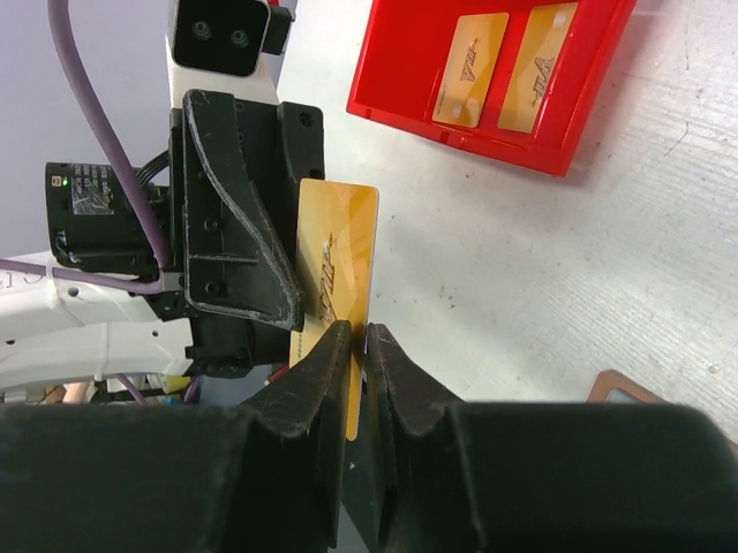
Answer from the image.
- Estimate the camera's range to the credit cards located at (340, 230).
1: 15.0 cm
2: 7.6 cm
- 1
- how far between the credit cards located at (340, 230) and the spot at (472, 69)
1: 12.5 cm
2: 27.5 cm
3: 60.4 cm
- 2
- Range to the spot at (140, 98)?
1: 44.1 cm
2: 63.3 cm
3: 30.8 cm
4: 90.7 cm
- 2
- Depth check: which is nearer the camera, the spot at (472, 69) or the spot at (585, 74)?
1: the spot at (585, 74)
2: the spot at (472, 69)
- 1
